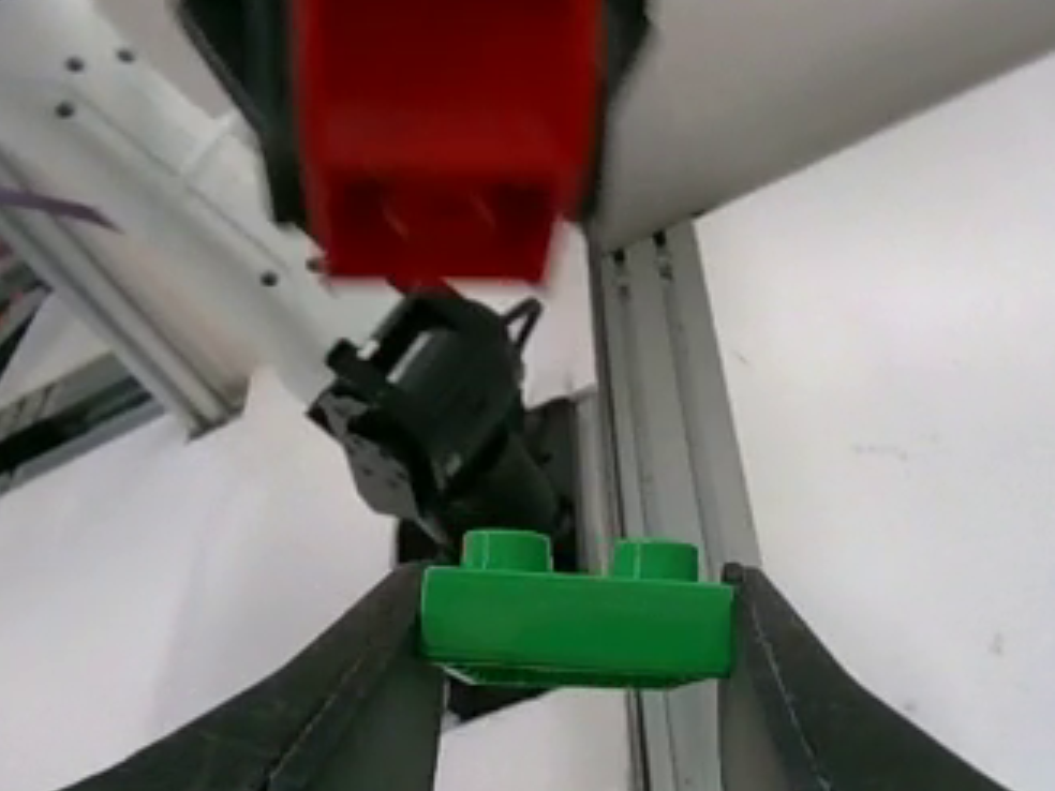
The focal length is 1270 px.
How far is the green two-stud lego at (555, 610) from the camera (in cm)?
13.2
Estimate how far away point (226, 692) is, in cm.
66.6
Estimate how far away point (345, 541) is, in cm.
71.6
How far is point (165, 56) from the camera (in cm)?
77.1
